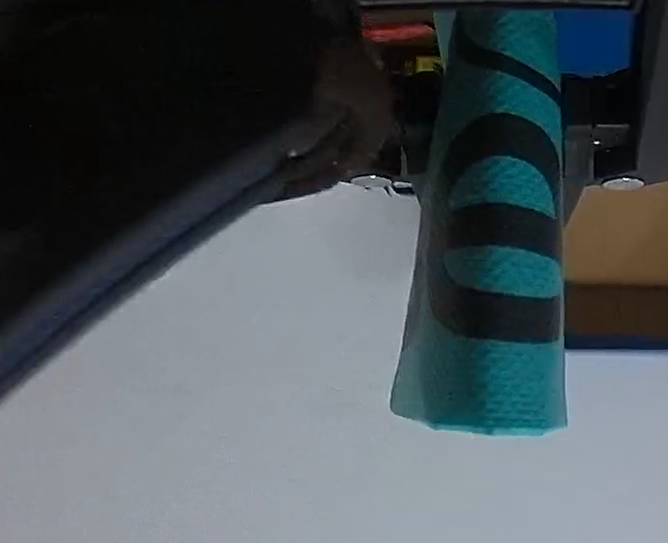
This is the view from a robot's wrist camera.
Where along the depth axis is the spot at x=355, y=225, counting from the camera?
around 84.7 centimetres
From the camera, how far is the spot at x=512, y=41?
around 9.8 centimetres
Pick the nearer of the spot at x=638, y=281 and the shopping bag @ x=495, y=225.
the shopping bag @ x=495, y=225
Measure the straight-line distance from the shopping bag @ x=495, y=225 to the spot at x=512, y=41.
around 2.7 centimetres
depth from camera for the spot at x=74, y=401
around 86.9 centimetres
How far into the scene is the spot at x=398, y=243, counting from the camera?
around 84.2 centimetres
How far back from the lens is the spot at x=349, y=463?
around 83.8 centimetres
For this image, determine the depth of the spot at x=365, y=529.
around 83.2 centimetres
